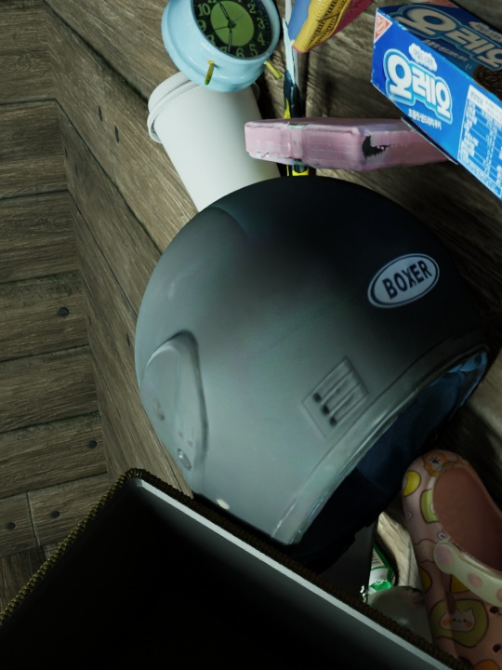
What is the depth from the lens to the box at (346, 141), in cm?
68.9
